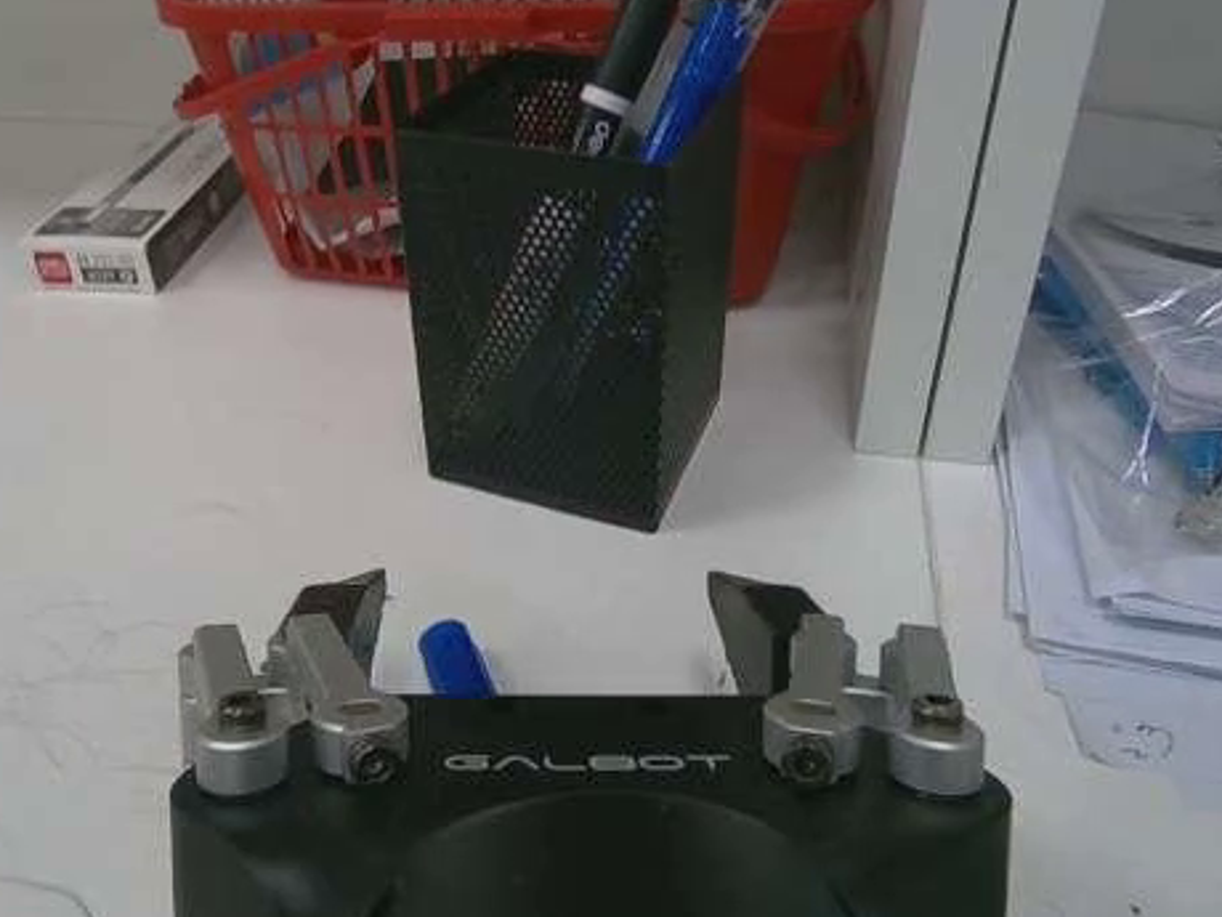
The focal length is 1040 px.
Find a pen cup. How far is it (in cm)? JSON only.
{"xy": [569, 277], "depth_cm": 25.6}
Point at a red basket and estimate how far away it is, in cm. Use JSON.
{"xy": [349, 14], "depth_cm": 33.0}
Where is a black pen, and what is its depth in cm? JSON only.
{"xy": [652, 1], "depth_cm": 27.5}
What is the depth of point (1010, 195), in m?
0.259
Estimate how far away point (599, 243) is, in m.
0.247
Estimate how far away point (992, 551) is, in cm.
27.5
